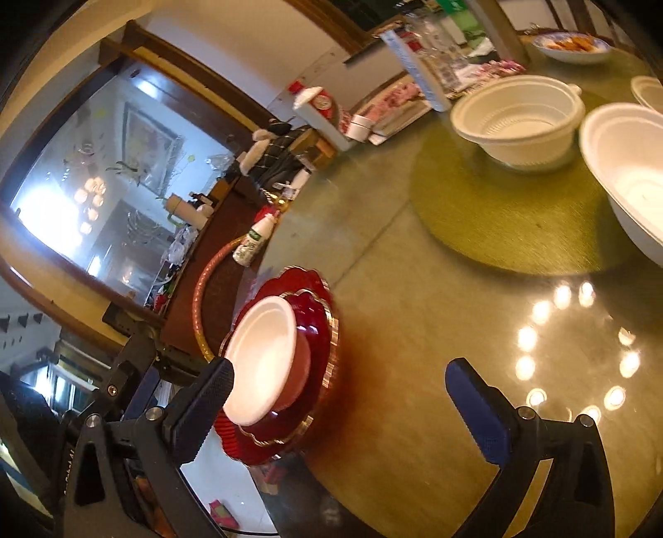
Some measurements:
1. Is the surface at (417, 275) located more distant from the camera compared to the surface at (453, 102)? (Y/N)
N
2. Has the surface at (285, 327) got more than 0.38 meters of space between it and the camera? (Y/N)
N
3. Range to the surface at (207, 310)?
1.103 meters
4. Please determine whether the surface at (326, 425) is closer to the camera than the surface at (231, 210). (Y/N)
Y
